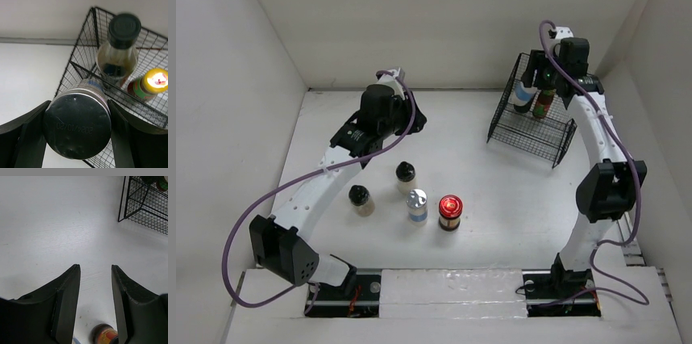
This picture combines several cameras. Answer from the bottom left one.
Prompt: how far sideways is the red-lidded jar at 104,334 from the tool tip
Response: right by 1.3 centimetres

